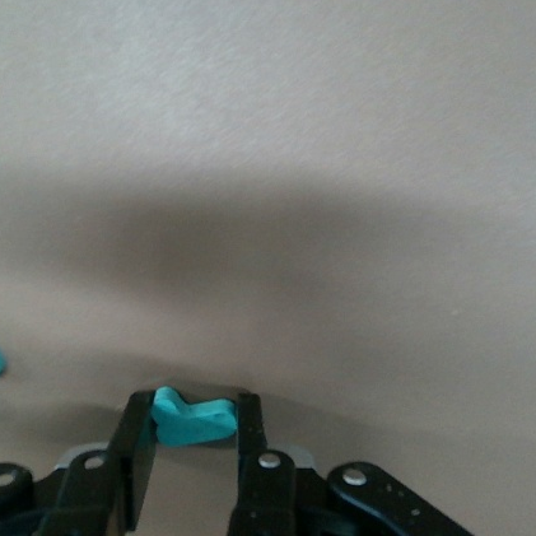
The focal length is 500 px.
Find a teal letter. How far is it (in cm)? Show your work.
Position in the image: (191, 418)
Endpoints: (152, 416), (237, 416)
Span in the image = 237 - 152 = 85 px
Real span ≈ 2.6 cm
Distance from the camera = focal length * real span / span in the image = 500 * 2.6 / 85 = 15.3 cm
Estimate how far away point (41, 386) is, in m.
0.156
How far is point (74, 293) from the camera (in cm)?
15.1
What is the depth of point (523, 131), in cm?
14.7
